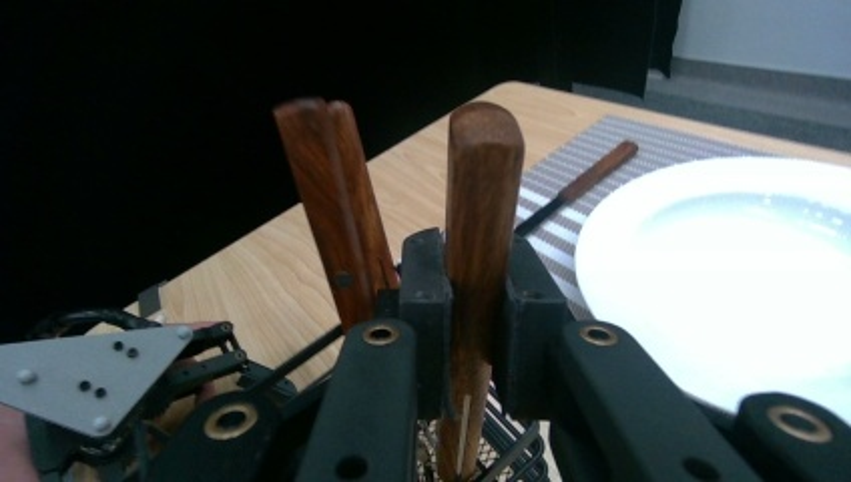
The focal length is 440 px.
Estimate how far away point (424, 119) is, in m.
1.44
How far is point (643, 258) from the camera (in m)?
0.30
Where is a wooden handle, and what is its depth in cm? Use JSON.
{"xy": [486, 139], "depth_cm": 6.8}
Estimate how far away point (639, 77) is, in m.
1.32
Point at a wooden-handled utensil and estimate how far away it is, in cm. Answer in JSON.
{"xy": [318, 127], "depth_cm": 13.6}
